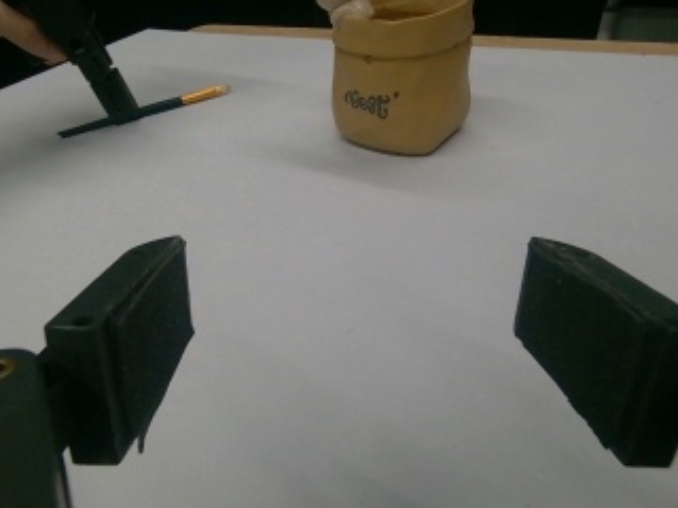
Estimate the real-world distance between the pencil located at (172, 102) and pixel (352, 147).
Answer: 186 mm
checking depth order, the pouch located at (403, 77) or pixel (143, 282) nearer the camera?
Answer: Pixel (143, 282)
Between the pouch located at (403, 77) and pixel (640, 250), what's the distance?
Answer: 139 mm
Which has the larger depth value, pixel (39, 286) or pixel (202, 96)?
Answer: Pixel (202, 96)
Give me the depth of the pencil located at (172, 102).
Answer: 387 mm
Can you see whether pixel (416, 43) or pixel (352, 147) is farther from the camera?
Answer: Pixel (352, 147)
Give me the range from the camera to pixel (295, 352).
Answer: 177 mm
